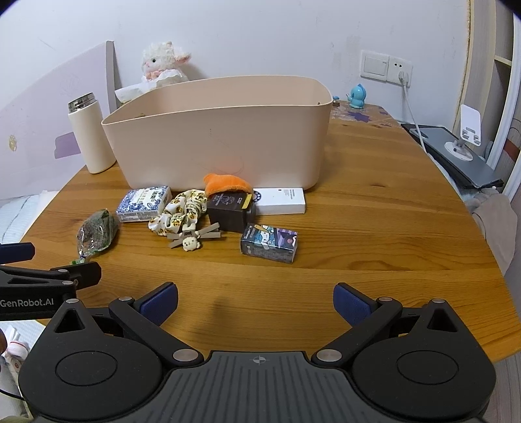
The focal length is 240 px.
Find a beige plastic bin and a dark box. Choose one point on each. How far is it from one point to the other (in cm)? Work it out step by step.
Beige plastic bin: pixel (261, 129), depth ≈ 22.1 cm
Dark box: pixel (270, 243), depth ≈ 20.7 cm
Difference in the image plane ≈ 10.7 cm
Depth difference = 22.1 − 20.7 = 1.4 cm
Total distance = √(difference in the image plane² + depth difference²) = √(10.7² + 1.4²) = 10.8 cm
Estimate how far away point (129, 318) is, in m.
0.071
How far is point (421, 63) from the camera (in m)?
0.475
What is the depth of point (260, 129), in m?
0.221
